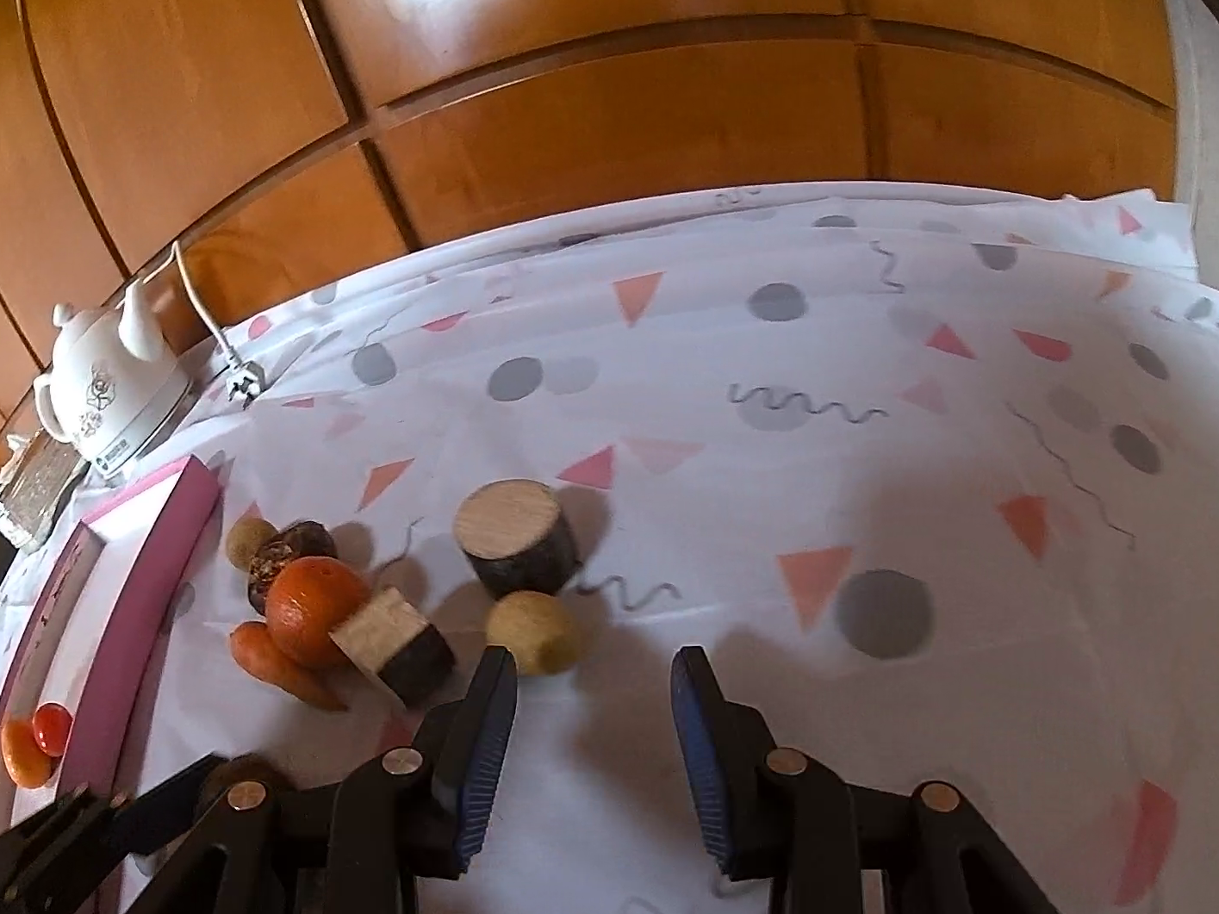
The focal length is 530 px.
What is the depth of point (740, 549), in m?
0.164
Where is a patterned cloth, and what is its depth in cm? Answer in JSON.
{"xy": [992, 521], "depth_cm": 14.1}
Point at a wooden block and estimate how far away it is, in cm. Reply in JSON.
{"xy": [394, 637], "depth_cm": 13.9}
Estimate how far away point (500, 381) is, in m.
0.262
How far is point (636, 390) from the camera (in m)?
0.232
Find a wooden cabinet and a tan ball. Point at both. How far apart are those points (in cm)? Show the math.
Wooden cabinet: pixel (605, 90), depth: about 28.7 cm
Tan ball: pixel (536, 633), depth: about 14.2 cm
Offset in the image plane: about 33.7 cm
Depth offset = 28.7 - 14.2 = 14.5 cm
Total distance = sqrt(offset in the image plane^2 + depth offset^2) = sqrt(33.7^2 + 14.5^2) = 36.7 cm
